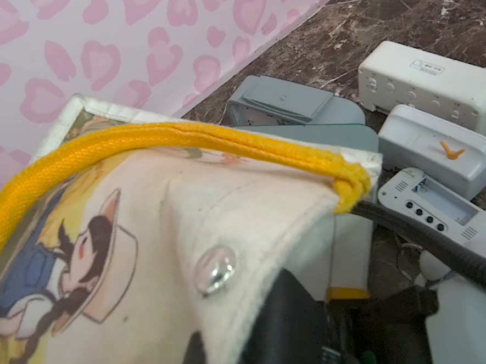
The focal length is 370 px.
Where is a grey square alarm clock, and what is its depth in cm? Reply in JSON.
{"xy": [269, 102], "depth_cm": 38.4}
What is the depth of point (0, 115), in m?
0.464
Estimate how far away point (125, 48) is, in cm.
52.5
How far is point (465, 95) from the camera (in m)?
0.357
